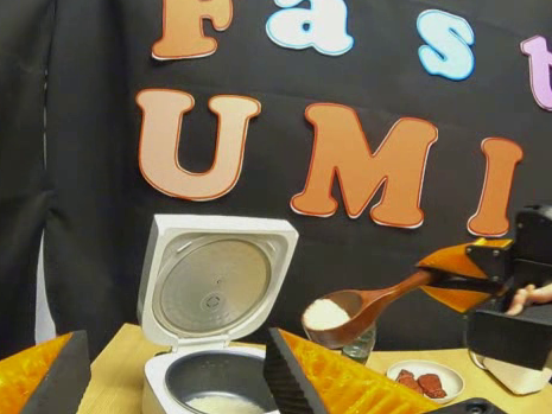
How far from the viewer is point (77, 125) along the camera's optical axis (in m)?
0.880

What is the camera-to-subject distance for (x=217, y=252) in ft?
1.594

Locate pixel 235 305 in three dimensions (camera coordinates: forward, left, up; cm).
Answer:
(54.3, 5.4, -16.5)

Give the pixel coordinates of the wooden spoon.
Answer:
(363, 310)

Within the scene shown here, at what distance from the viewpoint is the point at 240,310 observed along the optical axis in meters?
0.550

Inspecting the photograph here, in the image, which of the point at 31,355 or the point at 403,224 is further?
the point at 403,224

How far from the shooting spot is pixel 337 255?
92.7 centimetres

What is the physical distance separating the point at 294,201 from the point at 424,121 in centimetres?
40.6

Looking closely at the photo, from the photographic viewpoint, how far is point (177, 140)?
874mm

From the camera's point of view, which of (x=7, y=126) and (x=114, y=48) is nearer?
(x=7, y=126)

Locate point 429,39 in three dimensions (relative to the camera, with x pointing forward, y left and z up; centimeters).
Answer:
(87.0, -44.0, 48.1)

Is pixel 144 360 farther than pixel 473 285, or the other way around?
pixel 144 360

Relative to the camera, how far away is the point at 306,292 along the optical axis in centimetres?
93.5

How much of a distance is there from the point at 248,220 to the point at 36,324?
915mm

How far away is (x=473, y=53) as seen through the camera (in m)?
0.891

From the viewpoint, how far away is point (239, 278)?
1.725 ft

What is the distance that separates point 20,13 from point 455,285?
1.051 meters

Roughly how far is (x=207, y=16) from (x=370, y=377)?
3.164 feet
